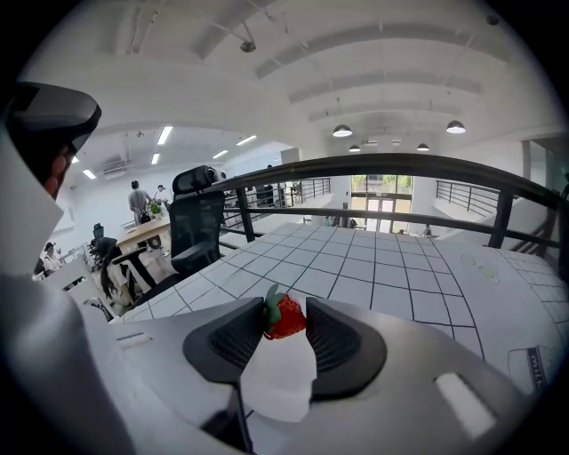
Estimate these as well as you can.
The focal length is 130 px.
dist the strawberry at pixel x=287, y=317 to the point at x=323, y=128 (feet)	21.4
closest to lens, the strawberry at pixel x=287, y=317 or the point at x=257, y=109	strawberry at pixel x=287, y=317
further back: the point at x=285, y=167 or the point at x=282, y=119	point at x=282, y=119
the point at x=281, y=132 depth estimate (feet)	11.3
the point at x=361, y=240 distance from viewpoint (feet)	1.2
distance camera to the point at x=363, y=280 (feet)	0.7
